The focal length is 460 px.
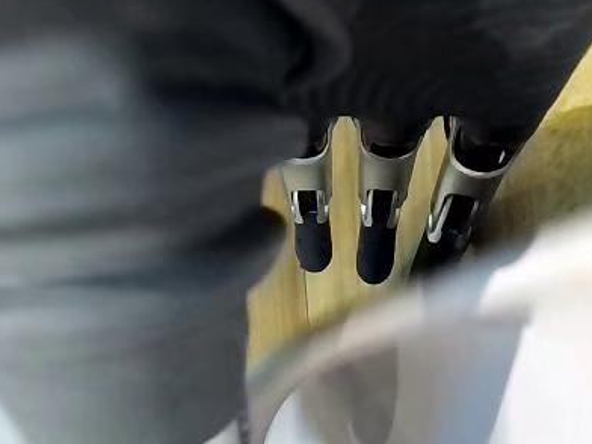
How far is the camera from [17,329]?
45 mm

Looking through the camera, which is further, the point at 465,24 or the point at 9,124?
the point at 465,24

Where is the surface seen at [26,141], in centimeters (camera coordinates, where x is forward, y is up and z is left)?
(4.0, 0.6, 2.1)

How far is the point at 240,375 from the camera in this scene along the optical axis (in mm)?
60

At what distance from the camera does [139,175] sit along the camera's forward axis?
0.141 ft

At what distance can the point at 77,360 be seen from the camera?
1.85 inches

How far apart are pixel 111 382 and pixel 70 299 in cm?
1.1

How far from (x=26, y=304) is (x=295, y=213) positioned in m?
0.100

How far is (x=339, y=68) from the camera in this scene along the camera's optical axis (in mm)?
64

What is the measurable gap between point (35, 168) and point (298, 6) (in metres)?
0.029

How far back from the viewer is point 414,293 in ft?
0.506

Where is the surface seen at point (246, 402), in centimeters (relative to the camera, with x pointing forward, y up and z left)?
(6.4, -2.6, 0.7)

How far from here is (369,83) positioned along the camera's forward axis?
0.070 m

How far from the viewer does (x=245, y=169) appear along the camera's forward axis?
0.168 feet

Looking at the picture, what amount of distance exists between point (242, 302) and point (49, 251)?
0.069 ft

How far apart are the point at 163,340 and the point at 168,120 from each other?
0.074 feet

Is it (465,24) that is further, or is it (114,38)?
(465,24)

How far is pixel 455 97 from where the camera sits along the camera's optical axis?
7.6 cm

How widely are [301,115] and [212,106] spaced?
21mm

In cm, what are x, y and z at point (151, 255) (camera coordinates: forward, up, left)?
(4.6, -0.4, 1.4)
